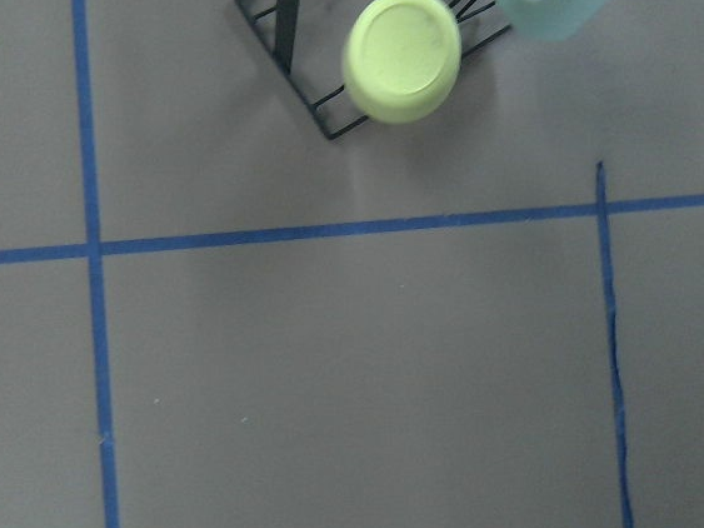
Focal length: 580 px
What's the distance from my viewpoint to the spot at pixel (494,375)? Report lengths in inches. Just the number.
18.4
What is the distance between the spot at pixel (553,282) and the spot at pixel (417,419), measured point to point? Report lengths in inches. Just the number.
6.2
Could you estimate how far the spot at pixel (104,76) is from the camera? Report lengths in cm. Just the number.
42.8
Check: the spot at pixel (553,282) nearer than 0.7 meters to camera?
yes
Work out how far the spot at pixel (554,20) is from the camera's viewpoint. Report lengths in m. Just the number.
0.372
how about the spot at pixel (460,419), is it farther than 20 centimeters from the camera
yes
